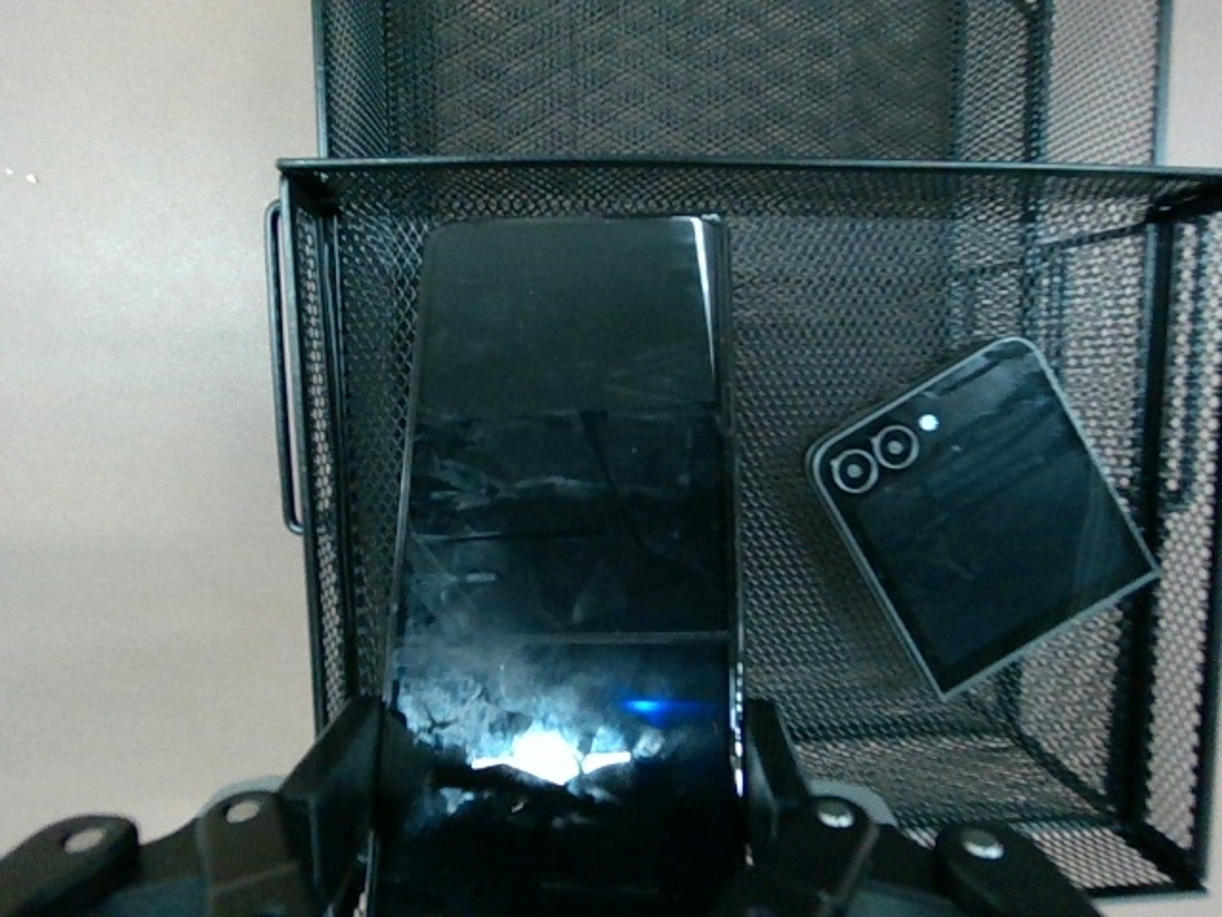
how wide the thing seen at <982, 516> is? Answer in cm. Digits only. 7.2
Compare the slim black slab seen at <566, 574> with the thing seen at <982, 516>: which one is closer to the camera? slim black slab
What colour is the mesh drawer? Black
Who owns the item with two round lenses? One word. Unknown
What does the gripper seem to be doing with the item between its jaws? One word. Grasping
